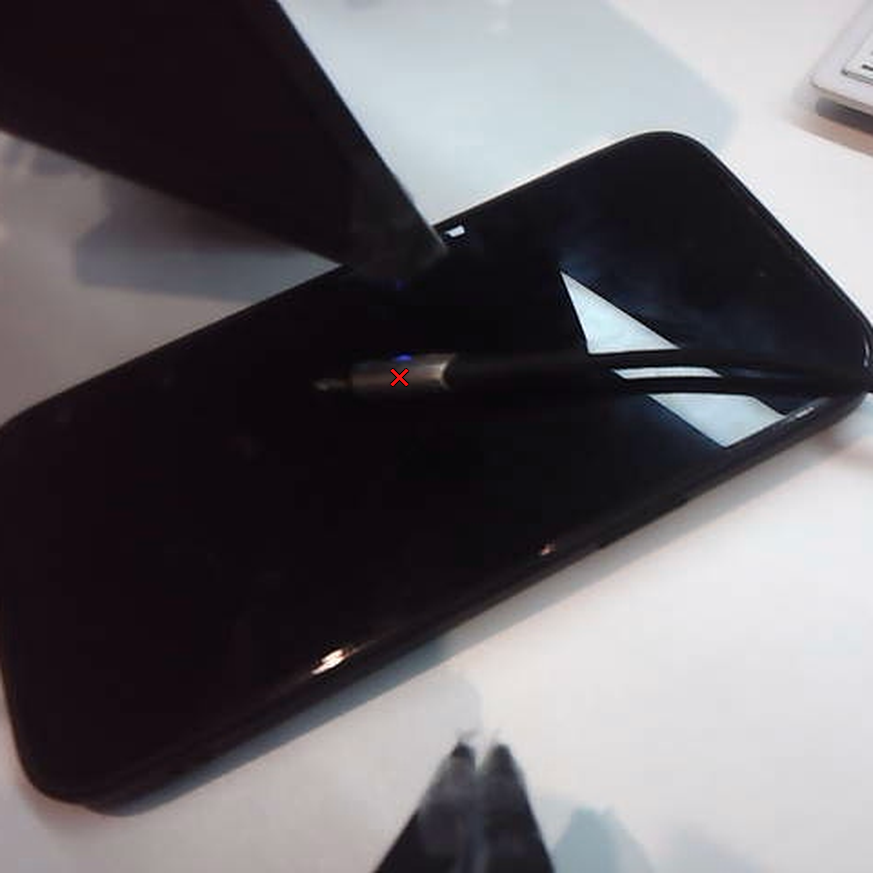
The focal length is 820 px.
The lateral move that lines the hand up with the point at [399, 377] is 2.1 cm to the left.
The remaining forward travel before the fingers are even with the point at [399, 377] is 7.3 cm.
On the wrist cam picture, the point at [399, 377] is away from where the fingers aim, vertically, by 1.1 cm up.
